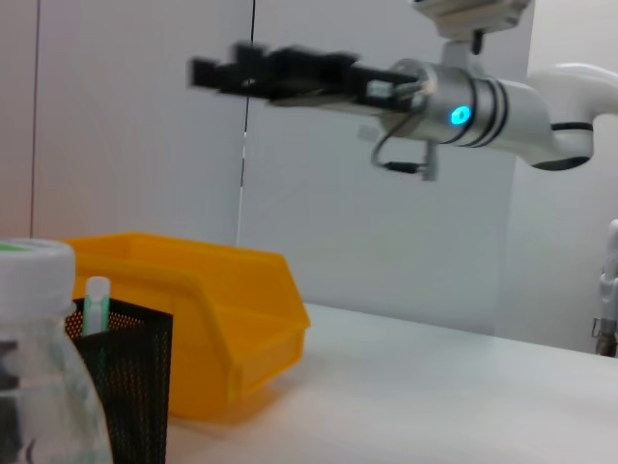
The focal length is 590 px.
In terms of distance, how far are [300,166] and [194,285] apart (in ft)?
1.541

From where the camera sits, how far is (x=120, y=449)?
1.108 feet

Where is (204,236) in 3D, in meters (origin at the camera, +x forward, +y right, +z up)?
(0.830, -0.138, -0.003)

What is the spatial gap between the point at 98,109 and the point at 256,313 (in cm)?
27.0

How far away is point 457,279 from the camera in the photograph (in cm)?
82.0

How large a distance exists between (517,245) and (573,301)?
0.932ft

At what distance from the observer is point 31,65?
0.534 meters

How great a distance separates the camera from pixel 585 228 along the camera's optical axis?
219.2cm

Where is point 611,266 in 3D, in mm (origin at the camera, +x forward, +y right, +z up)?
(2164, 1127, -117)

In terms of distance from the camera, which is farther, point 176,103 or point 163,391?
point 176,103

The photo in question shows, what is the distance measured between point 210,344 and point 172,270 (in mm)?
63

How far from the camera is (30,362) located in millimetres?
164

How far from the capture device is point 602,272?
2.179 meters

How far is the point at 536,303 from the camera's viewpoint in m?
2.252

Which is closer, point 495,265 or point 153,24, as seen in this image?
point 153,24

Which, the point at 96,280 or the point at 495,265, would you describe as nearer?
the point at 96,280

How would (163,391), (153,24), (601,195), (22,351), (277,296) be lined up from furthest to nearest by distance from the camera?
(601,195), (153,24), (277,296), (163,391), (22,351)

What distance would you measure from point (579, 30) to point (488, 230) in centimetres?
165.7

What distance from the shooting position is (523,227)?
2261mm

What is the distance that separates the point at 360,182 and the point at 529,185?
63.07 inches

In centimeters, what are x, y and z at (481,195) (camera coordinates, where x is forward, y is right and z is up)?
(80.2, 24.3, 5.2)

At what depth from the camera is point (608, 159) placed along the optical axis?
2155 mm

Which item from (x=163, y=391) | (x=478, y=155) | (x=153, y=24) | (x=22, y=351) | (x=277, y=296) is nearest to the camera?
(x=22, y=351)
